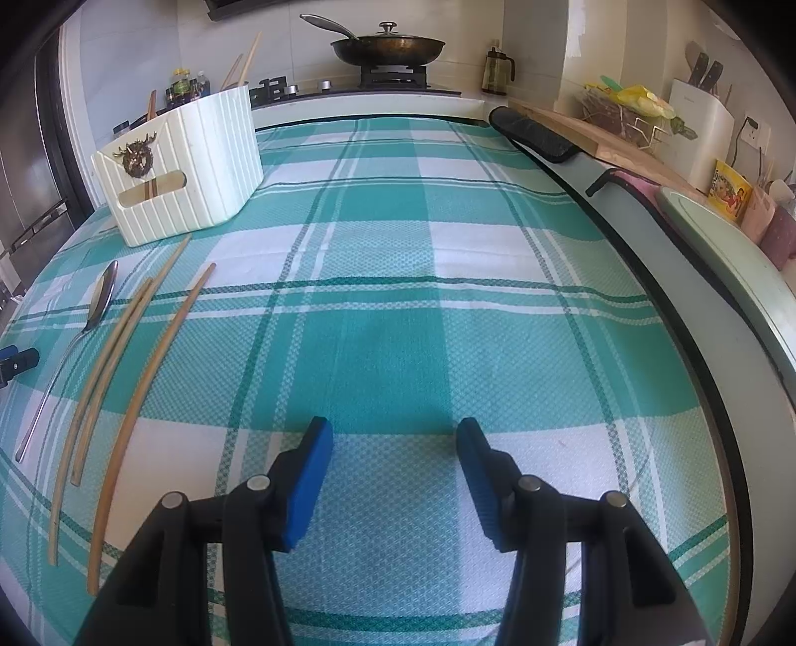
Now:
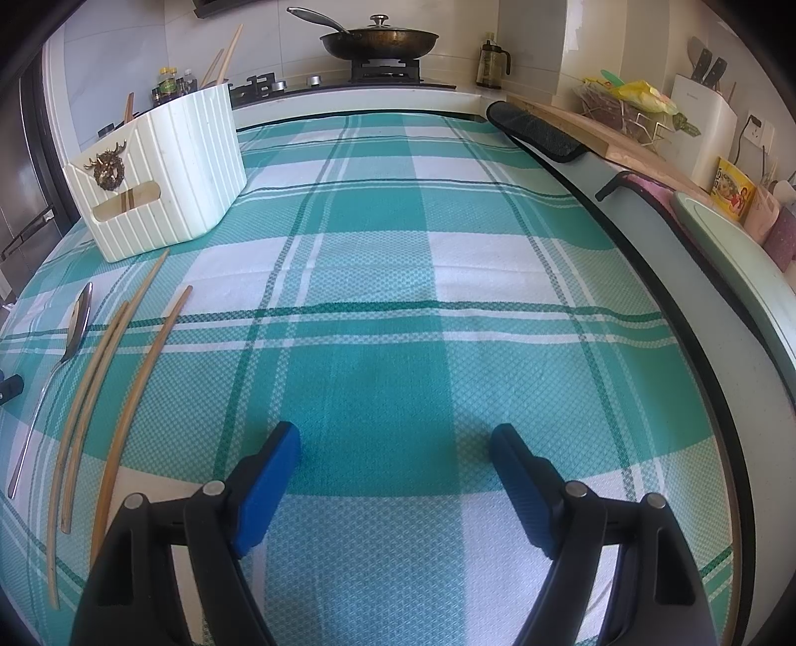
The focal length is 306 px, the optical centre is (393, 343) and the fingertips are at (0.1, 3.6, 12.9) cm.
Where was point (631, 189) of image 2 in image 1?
[618, 184]
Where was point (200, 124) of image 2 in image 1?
[224, 121]
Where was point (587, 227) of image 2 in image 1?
[578, 221]
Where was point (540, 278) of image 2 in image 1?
[530, 260]
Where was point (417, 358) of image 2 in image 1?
[417, 321]
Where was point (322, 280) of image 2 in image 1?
[334, 259]
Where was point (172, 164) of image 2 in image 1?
[198, 155]
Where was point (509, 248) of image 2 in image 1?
[502, 236]
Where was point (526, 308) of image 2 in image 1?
[515, 285]
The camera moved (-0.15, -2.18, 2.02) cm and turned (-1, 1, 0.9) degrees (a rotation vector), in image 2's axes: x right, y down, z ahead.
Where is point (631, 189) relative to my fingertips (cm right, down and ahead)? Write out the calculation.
In image 1: (618, 184)
Lens distortion: too large to triangulate
Depth: about 16.9 cm
Right of the camera: about 19.6 cm
Down from the camera: about -12.7 cm
Offset = (right, down, depth) - fingertips = (19.6, -12.7, 16.9) - (0.1, 3.6, 12.9) = (19.5, -16.3, 4.0) cm
Between the fingers? no
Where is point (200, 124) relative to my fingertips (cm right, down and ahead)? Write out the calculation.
In image 1: (224, 121)
Lens distortion: too large to triangulate
Depth: about 15.9 cm
Right of the camera: about -15.4 cm
Down from the camera: about -17.5 cm
Offset = (right, down, depth) - fingertips = (-15.4, -17.5, 15.9) - (0.1, 3.6, 12.9) = (-15.5, -21.1, 3.0) cm
Between the fingers? no
